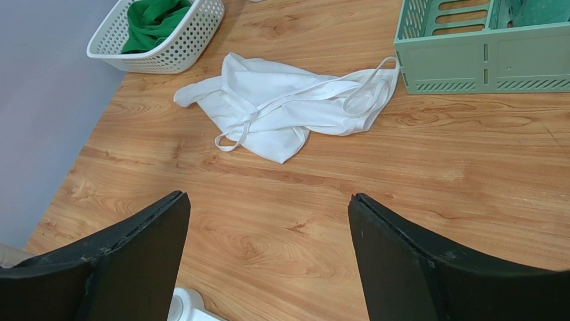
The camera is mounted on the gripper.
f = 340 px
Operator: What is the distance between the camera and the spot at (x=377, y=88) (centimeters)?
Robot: 41.4 cm
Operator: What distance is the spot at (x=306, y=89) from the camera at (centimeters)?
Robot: 47.2 cm
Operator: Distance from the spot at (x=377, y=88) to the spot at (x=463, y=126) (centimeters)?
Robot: 10.4 cm
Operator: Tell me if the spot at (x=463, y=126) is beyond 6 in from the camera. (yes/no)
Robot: Yes
